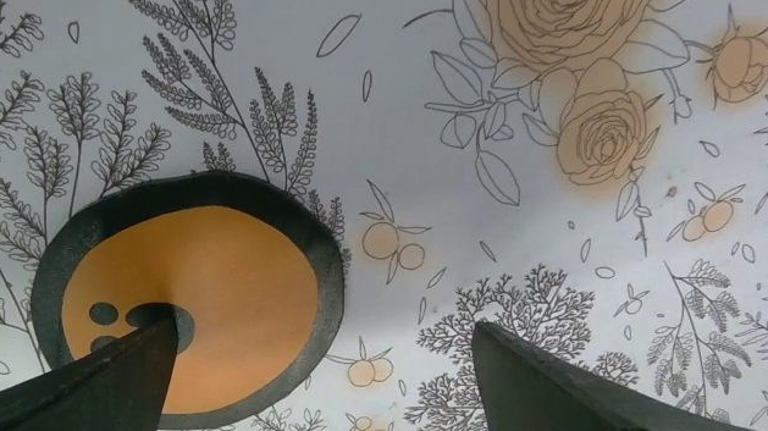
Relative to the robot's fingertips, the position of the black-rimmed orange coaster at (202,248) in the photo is higher.
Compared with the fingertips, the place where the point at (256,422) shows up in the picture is lower.
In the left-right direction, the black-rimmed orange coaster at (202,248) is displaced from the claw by 0.032 meters to the left.
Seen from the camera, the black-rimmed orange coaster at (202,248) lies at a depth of 0.141 meters.
